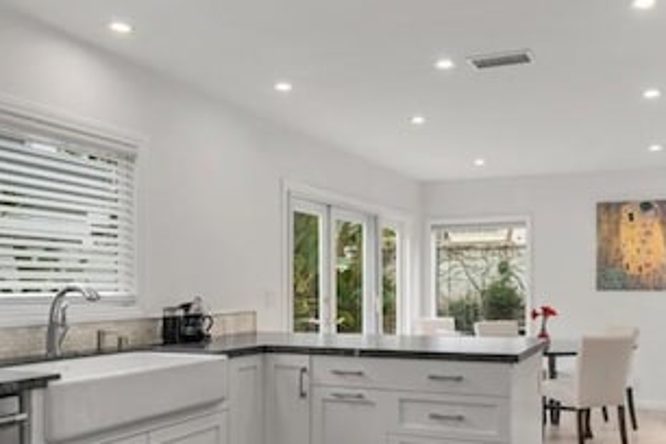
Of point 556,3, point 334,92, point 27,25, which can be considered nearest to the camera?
point 556,3

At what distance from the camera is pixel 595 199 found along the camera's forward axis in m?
6.46

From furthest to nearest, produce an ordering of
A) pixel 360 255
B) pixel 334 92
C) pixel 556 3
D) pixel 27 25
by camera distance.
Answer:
pixel 360 255 → pixel 334 92 → pixel 27 25 → pixel 556 3

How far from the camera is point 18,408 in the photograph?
7.55 ft

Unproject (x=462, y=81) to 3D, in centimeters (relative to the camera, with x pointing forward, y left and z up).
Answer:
(385, -79, 83)

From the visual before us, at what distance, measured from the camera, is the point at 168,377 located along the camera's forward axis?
2.79 m

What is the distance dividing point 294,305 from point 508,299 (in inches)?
111

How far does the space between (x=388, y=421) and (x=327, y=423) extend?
34 centimetres

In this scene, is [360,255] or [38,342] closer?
[38,342]

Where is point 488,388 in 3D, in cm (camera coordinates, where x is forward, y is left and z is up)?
(282, -71, -76)

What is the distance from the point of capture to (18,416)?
2.29 meters

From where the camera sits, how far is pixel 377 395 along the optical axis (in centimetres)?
309

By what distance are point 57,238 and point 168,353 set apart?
0.76 metres

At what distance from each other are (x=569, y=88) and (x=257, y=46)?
1861mm

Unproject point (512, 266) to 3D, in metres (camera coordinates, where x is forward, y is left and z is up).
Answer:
(6.99, -2.03, -0.50)

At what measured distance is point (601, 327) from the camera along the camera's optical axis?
20.6 feet

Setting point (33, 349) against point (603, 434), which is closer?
point (33, 349)

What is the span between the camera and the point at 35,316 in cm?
315

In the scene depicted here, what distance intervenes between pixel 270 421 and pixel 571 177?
455cm

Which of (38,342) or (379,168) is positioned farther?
(379,168)

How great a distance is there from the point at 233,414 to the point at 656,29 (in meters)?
2.76

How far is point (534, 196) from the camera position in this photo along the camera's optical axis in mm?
6802

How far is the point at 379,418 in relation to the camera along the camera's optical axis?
10.1 feet
